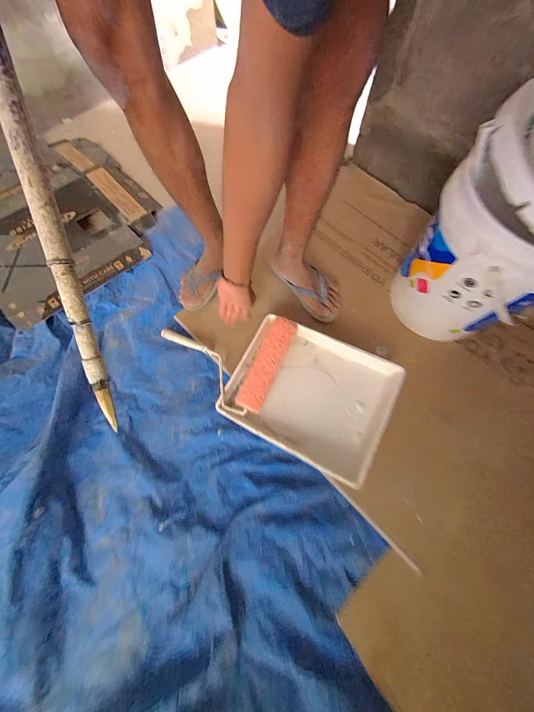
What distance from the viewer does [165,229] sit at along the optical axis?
0.794 m

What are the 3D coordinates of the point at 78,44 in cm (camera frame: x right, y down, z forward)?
(-24.0, -39.7, 31.3)

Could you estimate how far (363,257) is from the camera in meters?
0.764

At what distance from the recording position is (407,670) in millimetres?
482

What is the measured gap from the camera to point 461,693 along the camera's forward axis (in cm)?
45.9

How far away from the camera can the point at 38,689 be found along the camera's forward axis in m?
0.438

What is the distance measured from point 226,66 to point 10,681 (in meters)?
2.143

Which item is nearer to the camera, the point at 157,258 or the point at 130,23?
the point at 130,23

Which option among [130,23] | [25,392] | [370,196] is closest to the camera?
[130,23]

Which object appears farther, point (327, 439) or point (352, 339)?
point (352, 339)

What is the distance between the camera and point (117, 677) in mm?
462

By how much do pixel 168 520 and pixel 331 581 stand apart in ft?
1.173

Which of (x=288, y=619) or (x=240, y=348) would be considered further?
(x=240, y=348)

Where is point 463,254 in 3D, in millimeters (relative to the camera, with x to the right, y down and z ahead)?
(349, -181, 438)

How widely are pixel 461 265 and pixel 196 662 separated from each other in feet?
2.797

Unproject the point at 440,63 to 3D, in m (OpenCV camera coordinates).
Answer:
(0.427, -0.717, 0.603)

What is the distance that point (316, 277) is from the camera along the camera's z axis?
0.669m

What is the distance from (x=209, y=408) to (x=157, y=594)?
0.376 m

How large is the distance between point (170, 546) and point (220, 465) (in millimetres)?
179

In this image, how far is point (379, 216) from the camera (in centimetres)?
83.2

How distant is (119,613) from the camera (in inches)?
19.28

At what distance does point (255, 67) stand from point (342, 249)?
0.607m

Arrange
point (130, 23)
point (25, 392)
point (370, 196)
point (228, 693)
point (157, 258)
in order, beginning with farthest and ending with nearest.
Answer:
point (370, 196)
point (157, 258)
point (25, 392)
point (228, 693)
point (130, 23)
